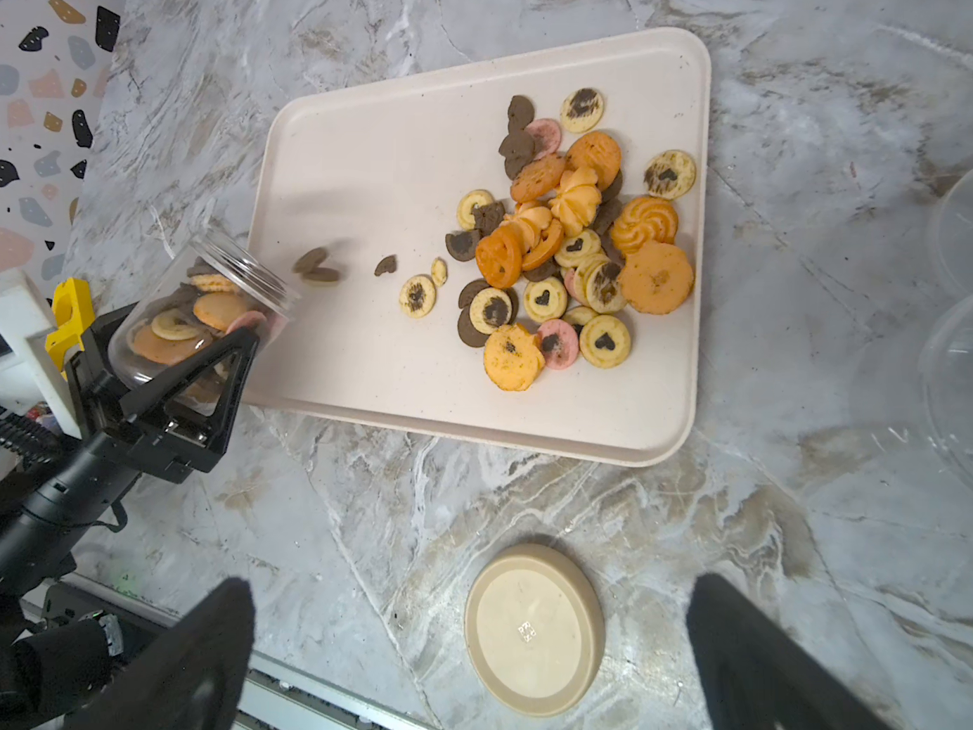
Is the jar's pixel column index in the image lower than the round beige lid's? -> yes
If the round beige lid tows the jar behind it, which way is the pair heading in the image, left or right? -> right
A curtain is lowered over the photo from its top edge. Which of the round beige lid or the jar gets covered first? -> the jar
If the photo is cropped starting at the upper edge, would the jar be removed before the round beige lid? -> yes
